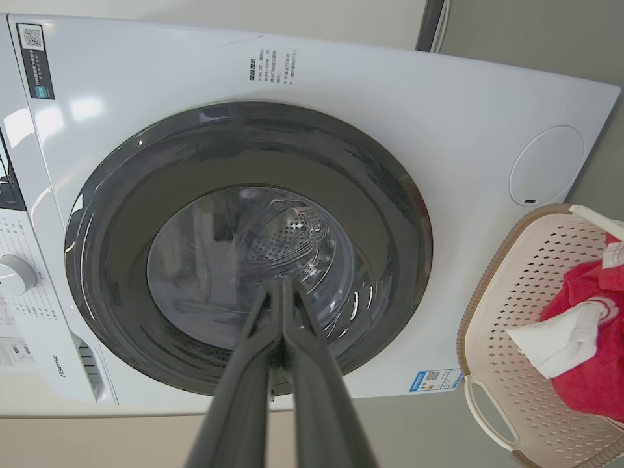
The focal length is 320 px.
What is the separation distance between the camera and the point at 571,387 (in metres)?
0.385

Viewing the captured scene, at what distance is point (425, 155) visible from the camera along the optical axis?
1.186ft

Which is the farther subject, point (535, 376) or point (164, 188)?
point (535, 376)

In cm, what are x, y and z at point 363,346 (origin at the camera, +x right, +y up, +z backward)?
(7.7, -16.8, -48.7)

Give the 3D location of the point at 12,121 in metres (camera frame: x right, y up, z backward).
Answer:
(-0.302, 0.114, -0.286)

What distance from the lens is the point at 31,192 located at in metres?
0.326

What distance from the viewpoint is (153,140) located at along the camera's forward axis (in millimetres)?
282

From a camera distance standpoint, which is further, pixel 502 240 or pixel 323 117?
pixel 502 240

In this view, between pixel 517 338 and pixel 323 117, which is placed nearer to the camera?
pixel 323 117

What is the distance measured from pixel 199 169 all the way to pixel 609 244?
17.26 inches

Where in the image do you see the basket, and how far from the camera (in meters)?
(497, 370), 0.468 meters

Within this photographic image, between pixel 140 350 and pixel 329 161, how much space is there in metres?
0.370

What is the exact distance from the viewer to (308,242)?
43.9 cm

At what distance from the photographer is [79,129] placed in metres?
0.296

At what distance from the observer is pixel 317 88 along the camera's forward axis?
309 mm

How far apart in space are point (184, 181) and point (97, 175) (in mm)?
85

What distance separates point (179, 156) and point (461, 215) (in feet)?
1.099

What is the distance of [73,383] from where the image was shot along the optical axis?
0.505 meters
